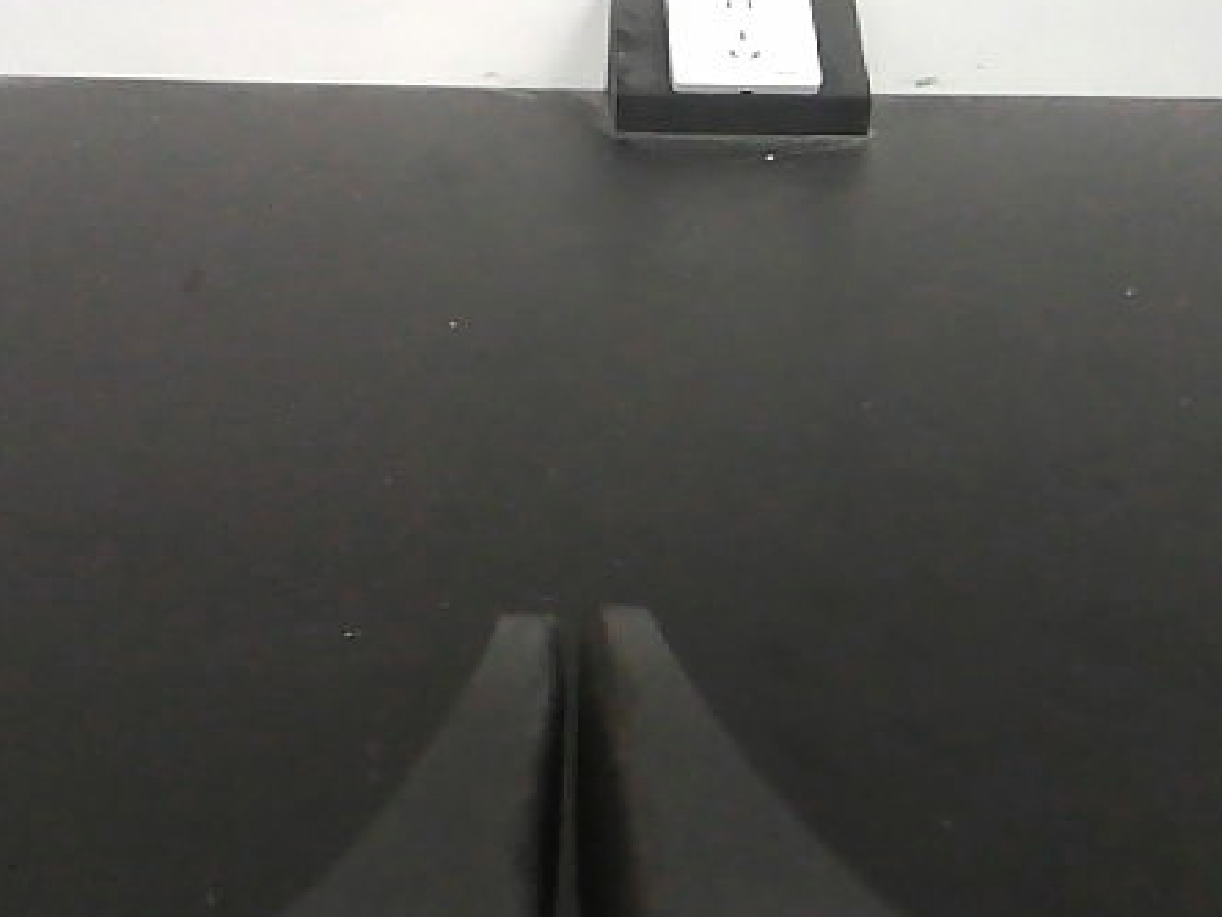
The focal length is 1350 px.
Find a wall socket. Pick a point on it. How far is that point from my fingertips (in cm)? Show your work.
Where the fingertips would meet: at (574, 703), depth ≈ 12.0 cm
Wall socket: at (741, 26), depth ≈ 78.6 cm
Ahead = object depth - fingertip depth = 78.6 - 12.0 = 66.6 cm
Right of the fingertips ≈ 9.8 cm
Down from the fingertips ≈ -22.7 cm
Distance = sqrt(ahead^2 + right^2 + down^2) = sqrt(66.6^2 + 9.8^2 + (-22.7)^2) = 71.0 cm
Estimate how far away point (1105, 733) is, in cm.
34.5
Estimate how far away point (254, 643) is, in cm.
36.2
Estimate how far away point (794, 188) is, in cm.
69.8
